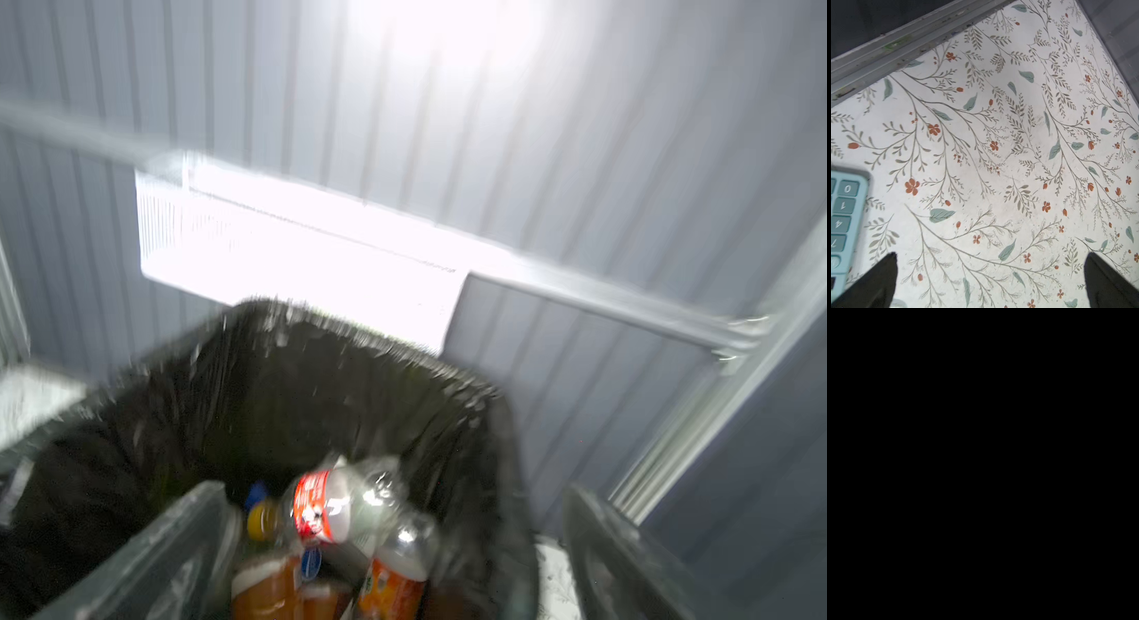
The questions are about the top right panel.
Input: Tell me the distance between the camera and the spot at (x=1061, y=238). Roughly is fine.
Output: Approximately 308 mm
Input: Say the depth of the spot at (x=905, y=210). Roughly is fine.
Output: Approximately 234 mm
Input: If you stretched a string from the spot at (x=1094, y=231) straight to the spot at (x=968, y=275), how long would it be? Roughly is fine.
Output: Approximately 236 mm
